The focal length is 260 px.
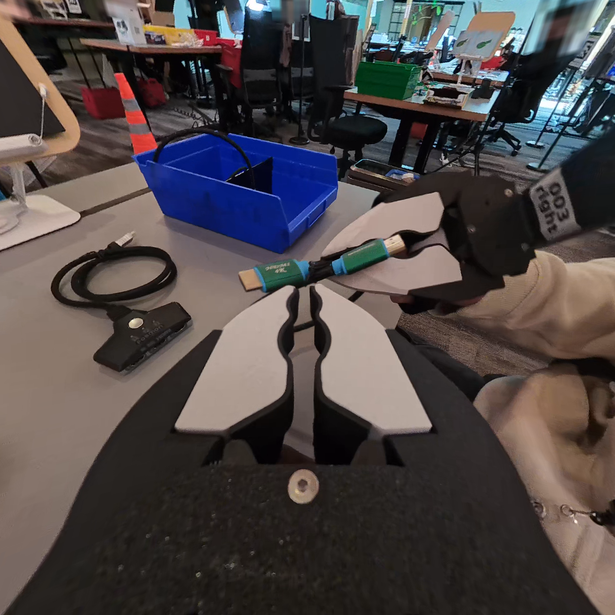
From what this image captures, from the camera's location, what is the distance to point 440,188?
0.589 feet

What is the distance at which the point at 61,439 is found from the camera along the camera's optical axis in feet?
0.740

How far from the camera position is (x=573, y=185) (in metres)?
0.146

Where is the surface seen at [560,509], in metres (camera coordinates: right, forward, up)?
(0.170, 0.174, -0.136)

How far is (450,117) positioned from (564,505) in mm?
1645

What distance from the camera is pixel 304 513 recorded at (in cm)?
4.5

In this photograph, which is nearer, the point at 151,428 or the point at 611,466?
the point at 151,428

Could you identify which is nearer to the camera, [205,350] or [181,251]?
[205,350]

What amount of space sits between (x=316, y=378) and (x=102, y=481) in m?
0.053

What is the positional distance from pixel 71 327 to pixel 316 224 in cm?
40.4

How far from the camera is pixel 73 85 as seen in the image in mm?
4210

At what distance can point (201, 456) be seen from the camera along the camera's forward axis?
57 millimetres

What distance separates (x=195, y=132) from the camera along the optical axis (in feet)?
1.317

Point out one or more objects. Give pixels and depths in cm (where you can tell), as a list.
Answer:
- blue bin [239,200]: 38.1 cm
- grey table [49,416]: 23.8 cm
- orange cone [135,112]: 157.1 cm
- black wire [199,131]
- black divider [256,176]: 50.1 cm
- small plug [125,239]: 40.3 cm

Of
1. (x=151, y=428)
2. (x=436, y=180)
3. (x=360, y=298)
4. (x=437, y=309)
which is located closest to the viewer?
(x=151, y=428)

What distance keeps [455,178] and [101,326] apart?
393 millimetres

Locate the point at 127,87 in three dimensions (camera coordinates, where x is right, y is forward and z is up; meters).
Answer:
(-1.044, 1.496, 1.273)

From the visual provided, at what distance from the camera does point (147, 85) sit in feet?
12.239
